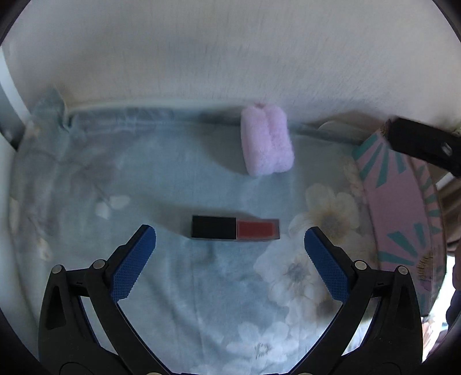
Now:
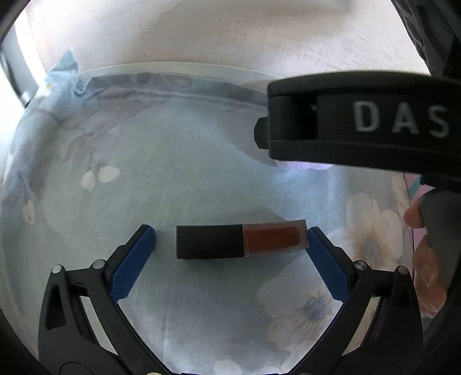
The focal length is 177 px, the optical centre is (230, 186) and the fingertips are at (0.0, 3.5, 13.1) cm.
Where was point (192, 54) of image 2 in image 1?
[173, 90]
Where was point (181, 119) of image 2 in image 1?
[168, 144]
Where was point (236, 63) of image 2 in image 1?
[209, 94]
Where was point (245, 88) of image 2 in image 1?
[218, 115]
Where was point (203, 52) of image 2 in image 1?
[182, 87]
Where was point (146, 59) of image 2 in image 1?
[130, 95]
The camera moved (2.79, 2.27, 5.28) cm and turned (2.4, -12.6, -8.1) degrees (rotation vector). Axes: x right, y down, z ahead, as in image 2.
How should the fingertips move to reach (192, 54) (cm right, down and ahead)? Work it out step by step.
Match in image 1: (173, 90)
Lens distortion: too large to triangulate
Depth by eye ≈ 14.7 cm
Right of the camera ≈ -4.0 cm
Down from the camera ≈ -14.0 cm
Offset = (right, down, depth) - fingertips = (-4.0, -14.0, 14.7) - (0.0, 3.5, 13.1) = (-4.0, -17.5, 1.6) cm
Between the fingers? no
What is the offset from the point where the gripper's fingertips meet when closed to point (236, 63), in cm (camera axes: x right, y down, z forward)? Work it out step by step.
Match in image 1: (209, 94)
Lens distortion: too large to triangulate
Depth by eye ≈ 15.4 cm
Right of the camera ≈ 0.7 cm
Down from the camera ≈ -13.0 cm
Offset = (right, down, depth) - fingertips = (0.7, -13.0, 15.4) - (0.0, 3.5, 13.1) = (0.7, -16.5, 2.3) cm
Between the fingers? no
